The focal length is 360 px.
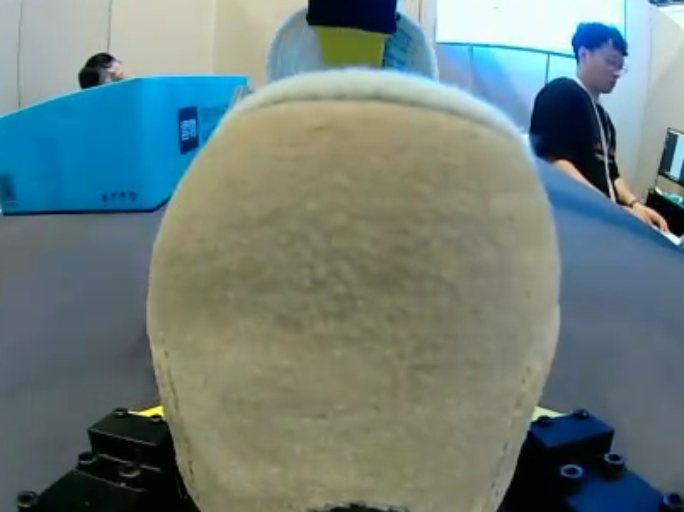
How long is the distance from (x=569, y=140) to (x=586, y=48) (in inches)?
15.61

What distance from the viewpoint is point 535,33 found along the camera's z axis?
1.341 m

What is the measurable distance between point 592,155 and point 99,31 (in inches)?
111.59

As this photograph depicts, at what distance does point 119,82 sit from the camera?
0.896 ft

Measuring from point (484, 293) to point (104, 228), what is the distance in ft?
1.189

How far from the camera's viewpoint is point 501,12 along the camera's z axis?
141.6cm

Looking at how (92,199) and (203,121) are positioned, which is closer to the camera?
(92,199)

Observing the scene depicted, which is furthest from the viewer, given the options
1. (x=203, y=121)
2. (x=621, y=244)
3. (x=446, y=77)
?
(x=446, y=77)

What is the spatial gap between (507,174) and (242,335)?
0.149 ft

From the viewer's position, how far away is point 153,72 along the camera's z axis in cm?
207.0

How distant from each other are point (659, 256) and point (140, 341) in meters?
0.480

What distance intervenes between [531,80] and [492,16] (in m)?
0.509

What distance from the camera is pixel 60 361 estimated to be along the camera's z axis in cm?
14.4

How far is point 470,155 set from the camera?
0.047 metres

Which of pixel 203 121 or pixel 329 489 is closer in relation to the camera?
pixel 329 489

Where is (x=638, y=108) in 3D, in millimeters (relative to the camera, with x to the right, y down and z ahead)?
(1927, -978, 1598)

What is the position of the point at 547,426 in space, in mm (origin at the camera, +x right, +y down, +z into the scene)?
(46, 39, 65)

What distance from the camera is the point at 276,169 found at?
0.047m

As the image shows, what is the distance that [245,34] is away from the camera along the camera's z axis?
7.197ft

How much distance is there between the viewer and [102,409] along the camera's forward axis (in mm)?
124

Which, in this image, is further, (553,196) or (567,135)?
(567,135)

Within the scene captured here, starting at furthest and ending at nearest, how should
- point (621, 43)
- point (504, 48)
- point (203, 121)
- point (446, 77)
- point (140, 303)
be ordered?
point (446, 77) → point (504, 48) → point (621, 43) → point (203, 121) → point (140, 303)

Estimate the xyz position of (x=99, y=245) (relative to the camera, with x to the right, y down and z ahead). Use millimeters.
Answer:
(-215, -9, 267)
